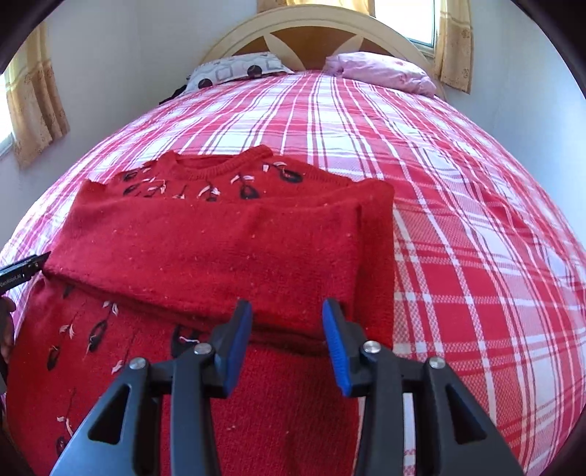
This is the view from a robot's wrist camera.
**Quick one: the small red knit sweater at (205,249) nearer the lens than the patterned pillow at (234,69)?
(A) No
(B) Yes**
B

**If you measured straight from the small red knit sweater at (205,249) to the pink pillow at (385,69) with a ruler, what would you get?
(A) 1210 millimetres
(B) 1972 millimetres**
A

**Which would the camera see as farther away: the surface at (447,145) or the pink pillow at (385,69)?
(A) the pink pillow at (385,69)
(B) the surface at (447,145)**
A

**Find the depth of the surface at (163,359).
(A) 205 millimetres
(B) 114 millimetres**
B

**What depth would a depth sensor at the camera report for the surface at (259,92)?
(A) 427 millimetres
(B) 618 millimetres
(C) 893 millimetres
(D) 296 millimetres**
B

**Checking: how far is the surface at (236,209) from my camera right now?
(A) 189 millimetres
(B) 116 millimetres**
A

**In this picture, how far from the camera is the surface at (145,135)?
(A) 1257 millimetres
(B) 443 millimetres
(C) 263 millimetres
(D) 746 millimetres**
B

